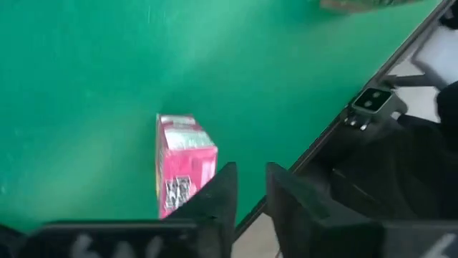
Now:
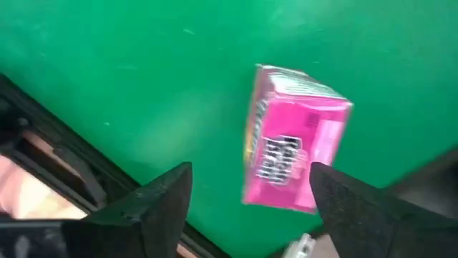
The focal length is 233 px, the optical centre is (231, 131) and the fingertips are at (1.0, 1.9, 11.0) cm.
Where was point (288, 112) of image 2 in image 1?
[178, 161]
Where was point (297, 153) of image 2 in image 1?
[189, 188]
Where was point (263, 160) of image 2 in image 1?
[167, 198]
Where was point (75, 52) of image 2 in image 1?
out of view
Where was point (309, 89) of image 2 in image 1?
[191, 142]
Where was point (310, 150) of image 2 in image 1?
[197, 185]
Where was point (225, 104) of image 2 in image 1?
[132, 149]
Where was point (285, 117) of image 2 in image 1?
[176, 166]
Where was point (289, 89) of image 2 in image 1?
[177, 143]
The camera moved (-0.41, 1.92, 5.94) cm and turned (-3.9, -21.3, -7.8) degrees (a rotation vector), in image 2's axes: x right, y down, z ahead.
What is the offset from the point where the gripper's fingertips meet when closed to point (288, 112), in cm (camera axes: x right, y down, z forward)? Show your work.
Match in image 1: (178, 161)
Lens distortion: small
Corrected for the turn = (178, 161) rotated by (3.9, 21.3, 7.8) degrees = (263, 143)
Shift in y = 143 − 112 = 31 px
Pixels from centre = 143 − 131 = 12 px
Depth = (focal length × move down − pixels from centre × move ahead) / shift = (233 × 1.92 − 12 × 5.94) / 31 = (447.36 − 71.28) / 31 = 376.08 / 31 = 12.1 cm
Right of the camera = (x − centre x) × depth / focal length = (288 − 231) × 12.1 / 233 = 3.0 cm
Down from the camera = (y − centre y) × depth / focal length = (112 − 131) × 12.1 / 233 = -1.0 cm
From the fingertips = (right, down, depth) − fingertips = (3.0, -1.0, 12.1) − (1.0, 1.9, 11.0) = (2.0, -2.9, 1.1) cm
Would the fingertips close on that exact spot? no
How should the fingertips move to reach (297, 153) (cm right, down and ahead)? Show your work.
Match in image 1: (189, 188)
Lens distortion: small
Corrected for the turn = (189, 188) rotated by (3.9, 21.3, 7.8) degrees = (270, 171)
Shift in x = 270 − 297 = -27 px
Pixels from centre = 270 − 231 = 39 px
Depth = (focal length × move right − pixels from centre × move ahead) / shift = (233 × (-0.41) − 39 × 5.94) / (-27) = (-95.53 − 231.66) / (-27) = -327.19 / (-27) = 12.1 cm
Right of the camera = (x − centre x) × depth / focal length = (297 − 231) × 12.1 / 233 = 3.4 cm
Down from the camera = (y − centre y) × depth / focal length = (153 − 131) × 12.1 / 233 = 1.1 cm
From the fingertips = (right, down, depth) − fingertips = (3.4, 1.1, 12.1) − (1.0, 1.9, 11.0) = (2.4, -0.8, 1.1) cm
Would the fingertips close on that exact spot? maybe
